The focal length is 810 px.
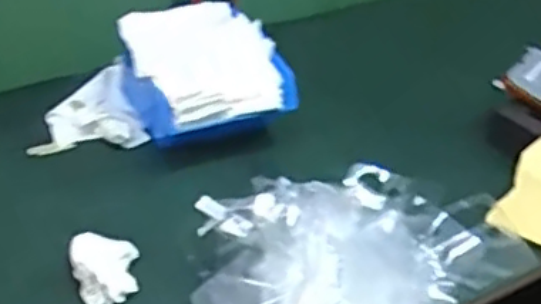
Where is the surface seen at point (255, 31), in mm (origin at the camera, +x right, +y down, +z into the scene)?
(-14, -110, 740)

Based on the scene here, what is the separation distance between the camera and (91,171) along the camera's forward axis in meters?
0.659

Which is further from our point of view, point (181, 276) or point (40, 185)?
point (40, 185)

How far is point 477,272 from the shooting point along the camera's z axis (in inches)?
22.50

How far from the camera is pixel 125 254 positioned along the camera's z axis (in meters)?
0.578

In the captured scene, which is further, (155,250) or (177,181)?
(177,181)

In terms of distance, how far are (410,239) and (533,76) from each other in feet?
0.878

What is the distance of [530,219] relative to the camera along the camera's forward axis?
2.208ft

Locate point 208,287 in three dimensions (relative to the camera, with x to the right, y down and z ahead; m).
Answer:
(-0.043, 0.095, 0.561)

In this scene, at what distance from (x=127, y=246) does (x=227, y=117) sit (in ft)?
0.492

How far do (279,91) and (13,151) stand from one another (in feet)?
0.756

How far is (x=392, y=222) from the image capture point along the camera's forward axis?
0.602 m

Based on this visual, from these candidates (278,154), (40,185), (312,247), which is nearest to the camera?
(312,247)

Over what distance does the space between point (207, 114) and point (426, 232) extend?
200 mm

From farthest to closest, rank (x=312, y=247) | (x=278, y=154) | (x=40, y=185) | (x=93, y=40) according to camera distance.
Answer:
1. (x=93, y=40)
2. (x=278, y=154)
3. (x=40, y=185)
4. (x=312, y=247)

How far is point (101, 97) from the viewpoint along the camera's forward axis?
0.738m

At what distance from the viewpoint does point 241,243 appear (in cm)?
56.0

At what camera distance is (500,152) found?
775 mm

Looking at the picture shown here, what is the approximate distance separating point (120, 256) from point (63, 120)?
0.177 metres

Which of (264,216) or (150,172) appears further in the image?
(150,172)

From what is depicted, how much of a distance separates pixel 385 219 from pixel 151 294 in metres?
0.180

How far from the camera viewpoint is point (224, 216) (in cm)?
57.2

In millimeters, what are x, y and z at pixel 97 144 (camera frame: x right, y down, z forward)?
(-148, -7, 685)
